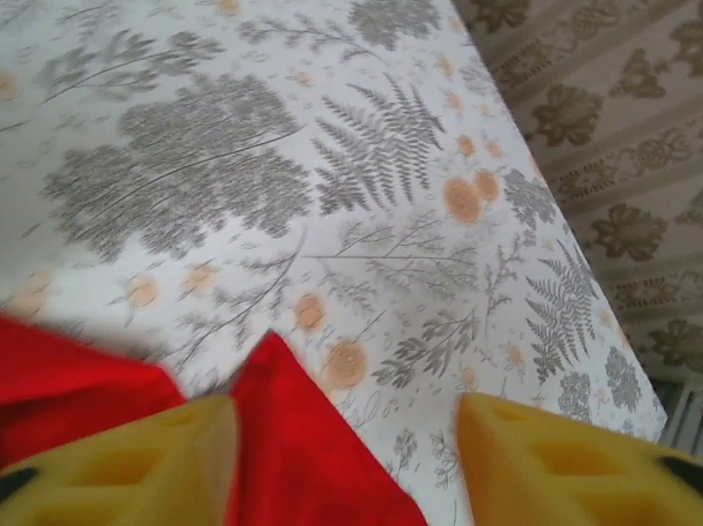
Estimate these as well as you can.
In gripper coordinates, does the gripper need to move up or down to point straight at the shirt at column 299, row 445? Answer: Move the gripper down.
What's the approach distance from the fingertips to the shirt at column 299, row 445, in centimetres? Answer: 9.6 centimetres along the approach axis.
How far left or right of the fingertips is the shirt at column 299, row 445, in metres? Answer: Something like 0.022 metres left.
